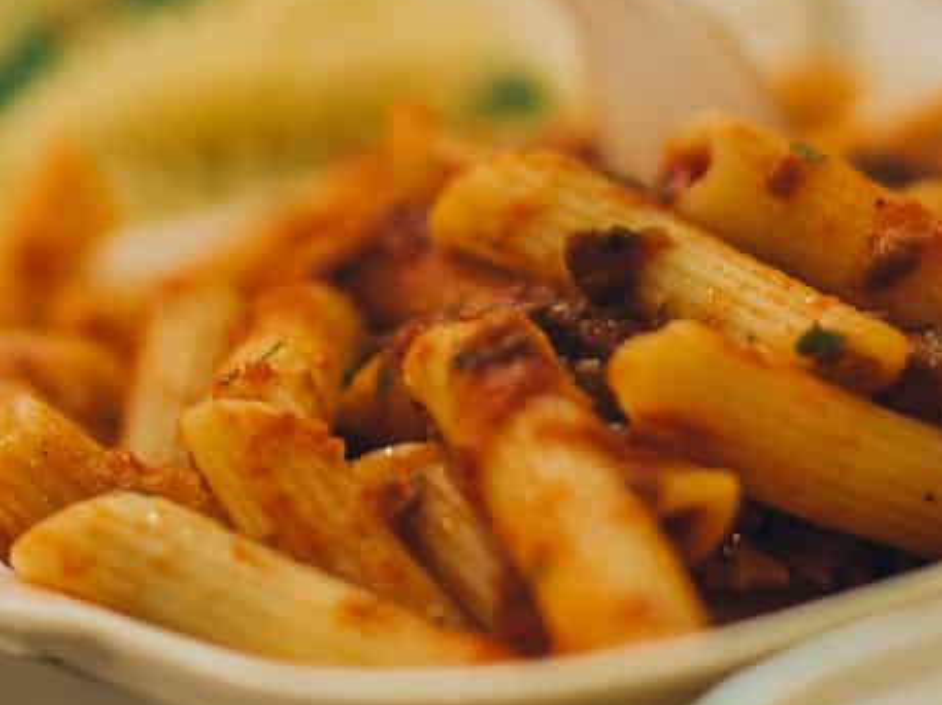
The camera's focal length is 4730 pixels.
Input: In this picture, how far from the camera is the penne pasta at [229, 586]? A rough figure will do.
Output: From the viewpoint of this photo, the penne pasta at [229, 586] is 15 inches away.
